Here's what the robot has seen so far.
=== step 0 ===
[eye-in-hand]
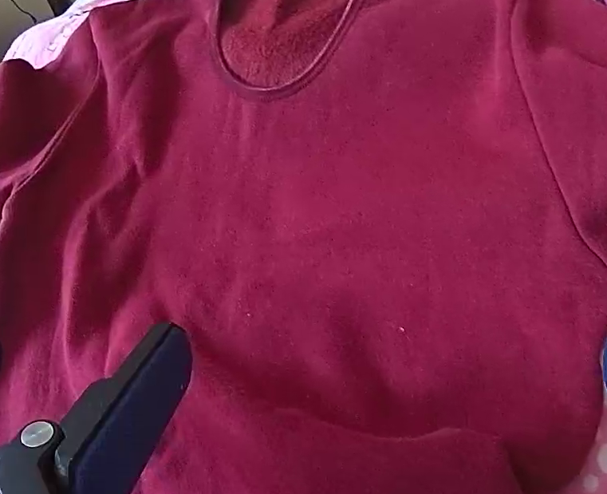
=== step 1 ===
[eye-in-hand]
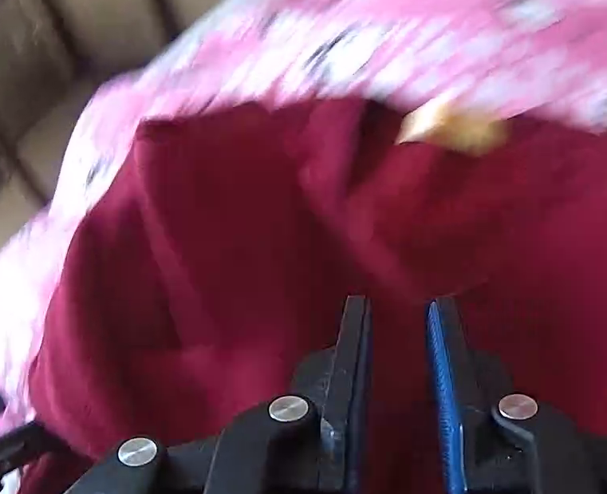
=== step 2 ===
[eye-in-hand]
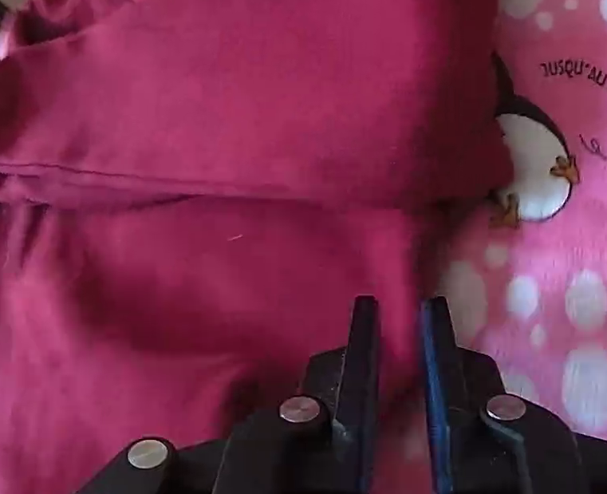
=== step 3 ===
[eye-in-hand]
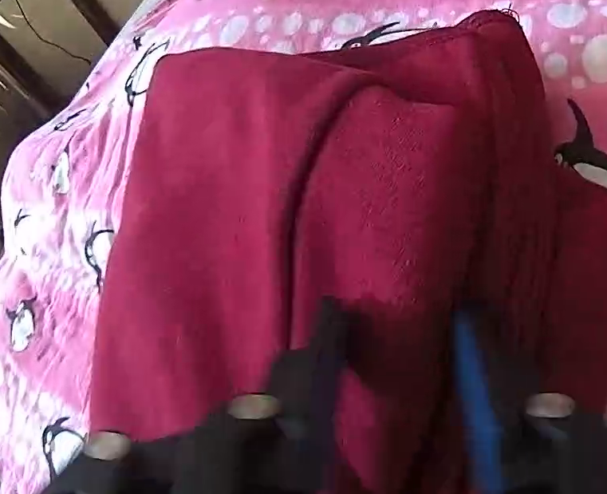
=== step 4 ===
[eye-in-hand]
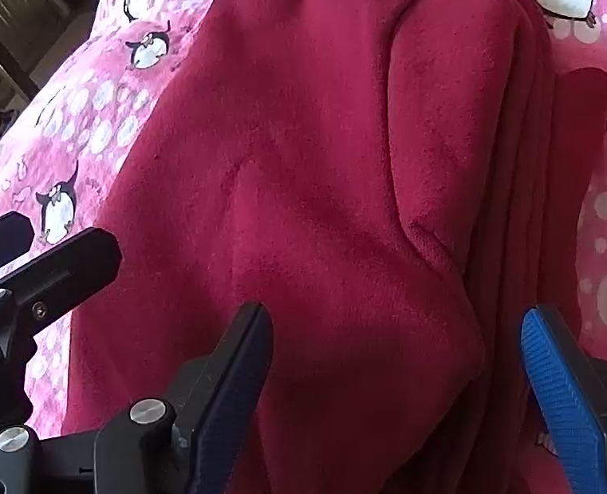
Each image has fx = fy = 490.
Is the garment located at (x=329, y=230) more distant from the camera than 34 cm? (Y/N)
N

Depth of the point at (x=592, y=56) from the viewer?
Approximately 19.6 cm.

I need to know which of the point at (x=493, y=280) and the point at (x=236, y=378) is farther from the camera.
The farther one is the point at (x=493, y=280).

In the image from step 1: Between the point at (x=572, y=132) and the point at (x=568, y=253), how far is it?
5.9 cm

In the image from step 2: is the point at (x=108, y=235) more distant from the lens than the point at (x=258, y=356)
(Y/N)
Y

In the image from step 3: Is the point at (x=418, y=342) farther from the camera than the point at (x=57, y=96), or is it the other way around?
The farther one is the point at (x=57, y=96).

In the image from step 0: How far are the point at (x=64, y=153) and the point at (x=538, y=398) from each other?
Looks like 31.2 cm.

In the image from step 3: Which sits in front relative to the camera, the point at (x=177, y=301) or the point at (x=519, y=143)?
The point at (x=519, y=143), I think.

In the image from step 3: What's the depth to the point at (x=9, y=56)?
Around 197.6 cm.

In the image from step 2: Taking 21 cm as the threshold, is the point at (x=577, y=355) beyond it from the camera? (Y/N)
N

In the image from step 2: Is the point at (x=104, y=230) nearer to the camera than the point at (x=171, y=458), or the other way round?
It's the point at (x=171, y=458).

